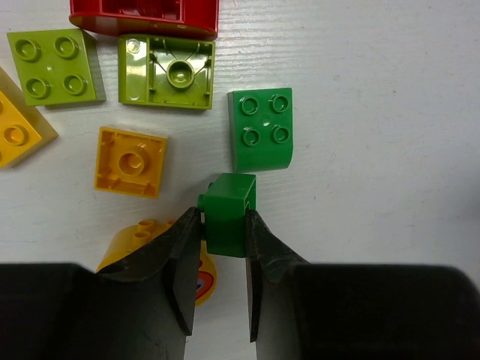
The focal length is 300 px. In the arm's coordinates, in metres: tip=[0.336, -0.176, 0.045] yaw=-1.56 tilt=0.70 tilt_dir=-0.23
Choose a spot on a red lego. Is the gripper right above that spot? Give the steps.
Red lego: pixel (192, 19)
Going straight down, the gripper lands at: (223, 215)
Gap right in the image ≈ -0.013 m
Gap up in the image ≈ 0.089 m
Image right, in the arm's axes = (cos(yaw), sin(yaw)) = (cos(-1.56), sin(-1.56)) = (0.011, -1.000)
Image up, in the arm's axes = (-sin(yaw), cos(yaw)) = (1.000, 0.011)
Move = gap right · image right + gap up · image up = -0.013 · (0.011, -1.000) + 0.089 · (1.000, 0.011) = (0.089, 0.014) m
Target = tip + move = (0.336, -0.176) + (0.089, 0.014) = (0.425, -0.162) m
Distance to move = √(0.089² + 0.014²) = 0.090 m
Lined up (within 0.02 m)? 0.090 ≥ 0.02, so no
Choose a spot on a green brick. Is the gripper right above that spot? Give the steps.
Green brick: pixel (57, 65)
Going straight down, the gripper lands at: (223, 215)
Gap right in the image ≈ -0.074 m
Gap up in the image ≈ 0.072 m
Image right, in the arm's axes = (cos(yaw), sin(yaw)) = (cos(-1.56), sin(-1.56)) = (0.011, -1.000)
Image up, in the arm's axes = (-sin(yaw), cos(yaw)) = (1.000, 0.011)
Move = gap right · image right + gap up · image up = -0.074 · (0.011, -1.000) + 0.072 · (1.000, 0.011) = (0.071, 0.075) m
Target = tip + move = (0.336, -0.176) + (0.071, 0.075) = (0.407, -0.101) m
Distance to move = √(0.071² + 0.075²) = 0.103 m
Lined up (within 0.02 m)? 0.103 ≥ 0.02, so no
